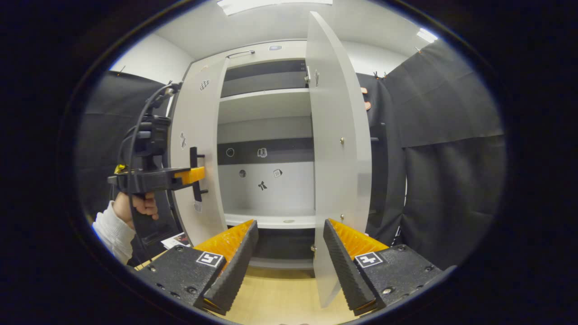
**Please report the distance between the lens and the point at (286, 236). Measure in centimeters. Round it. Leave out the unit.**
57

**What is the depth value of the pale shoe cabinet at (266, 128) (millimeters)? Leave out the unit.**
624

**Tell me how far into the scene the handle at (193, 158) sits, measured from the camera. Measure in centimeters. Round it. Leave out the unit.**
26

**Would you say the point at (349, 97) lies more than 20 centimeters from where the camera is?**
no

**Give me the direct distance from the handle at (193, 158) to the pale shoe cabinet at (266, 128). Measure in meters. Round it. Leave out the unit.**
0.41

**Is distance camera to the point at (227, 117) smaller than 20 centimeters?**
no

